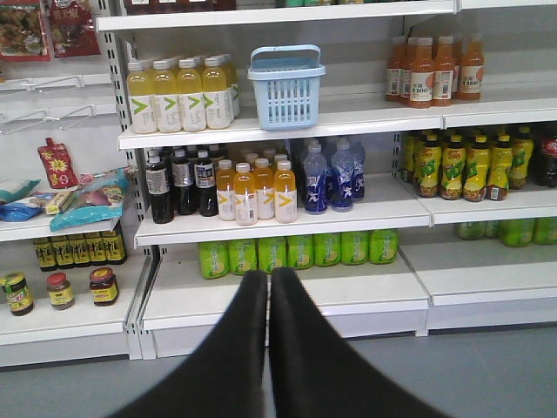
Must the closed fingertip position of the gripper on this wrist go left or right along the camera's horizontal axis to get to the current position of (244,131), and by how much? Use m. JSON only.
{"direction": "left", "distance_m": 0.068}

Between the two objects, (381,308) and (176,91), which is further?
(381,308)

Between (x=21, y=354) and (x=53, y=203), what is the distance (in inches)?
18.33

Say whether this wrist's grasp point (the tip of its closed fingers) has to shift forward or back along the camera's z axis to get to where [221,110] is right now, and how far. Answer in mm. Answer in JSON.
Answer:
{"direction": "forward", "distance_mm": 1039}

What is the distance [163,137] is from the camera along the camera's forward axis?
3.789 feet

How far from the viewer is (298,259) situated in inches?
58.83

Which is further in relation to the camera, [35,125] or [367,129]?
[35,125]

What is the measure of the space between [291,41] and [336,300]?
33.43 inches

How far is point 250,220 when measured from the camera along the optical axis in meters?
1.277

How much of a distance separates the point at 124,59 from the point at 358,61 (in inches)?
30.63

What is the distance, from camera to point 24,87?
1.375 metres

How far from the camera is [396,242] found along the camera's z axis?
1492mm

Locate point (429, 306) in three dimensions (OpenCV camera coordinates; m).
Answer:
(0.500, 0.359, 1.355)

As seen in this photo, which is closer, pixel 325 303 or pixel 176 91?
pixel 176 91

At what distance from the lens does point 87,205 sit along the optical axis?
125.5cm

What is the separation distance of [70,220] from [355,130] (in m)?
0.831

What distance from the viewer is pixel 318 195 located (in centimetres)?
132.0

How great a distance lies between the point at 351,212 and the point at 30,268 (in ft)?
3.849

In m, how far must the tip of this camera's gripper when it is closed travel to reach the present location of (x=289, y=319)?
0.031

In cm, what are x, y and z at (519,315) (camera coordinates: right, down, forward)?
(80.0, 39.5, 139.2)

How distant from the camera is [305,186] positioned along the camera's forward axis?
1359mm

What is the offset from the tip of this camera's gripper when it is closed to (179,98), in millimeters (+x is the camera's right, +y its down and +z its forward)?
(-237, -277, 1018)

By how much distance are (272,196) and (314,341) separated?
120.5cm

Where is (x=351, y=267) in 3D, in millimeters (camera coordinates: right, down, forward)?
(286, 265, 1509)

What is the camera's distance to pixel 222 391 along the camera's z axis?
6.4 cm
